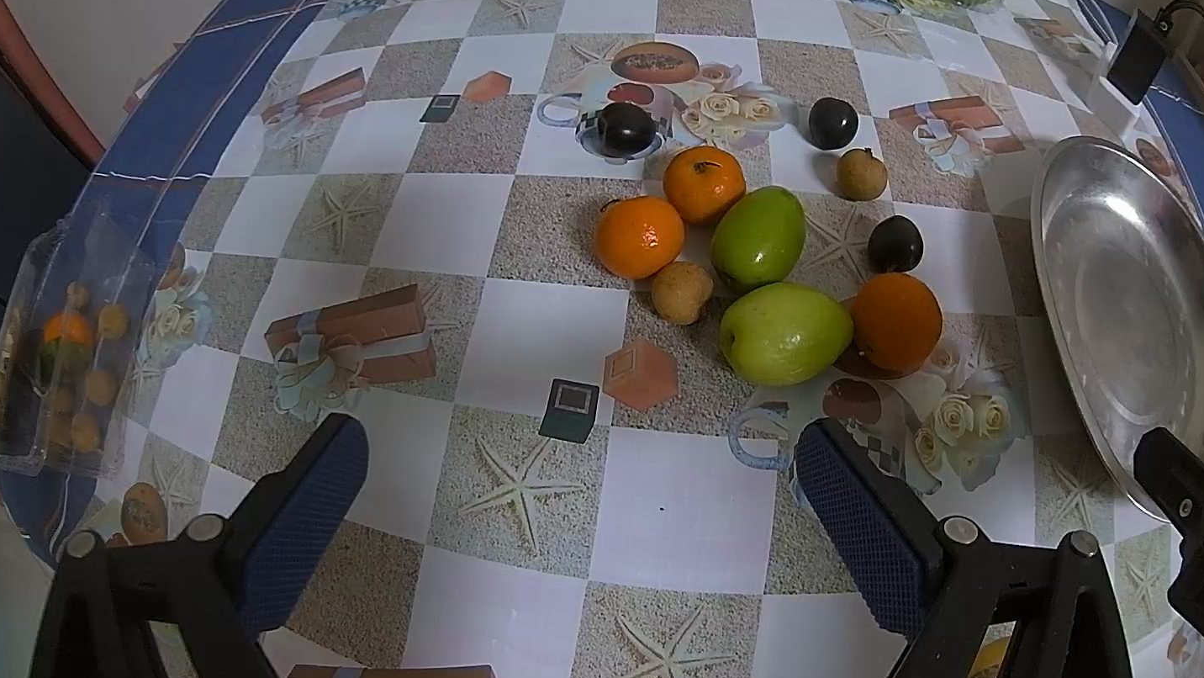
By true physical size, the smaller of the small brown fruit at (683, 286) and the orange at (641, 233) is the small brown fruit.
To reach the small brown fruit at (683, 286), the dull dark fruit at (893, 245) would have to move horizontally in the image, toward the left.
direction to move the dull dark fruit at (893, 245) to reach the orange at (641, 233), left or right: left
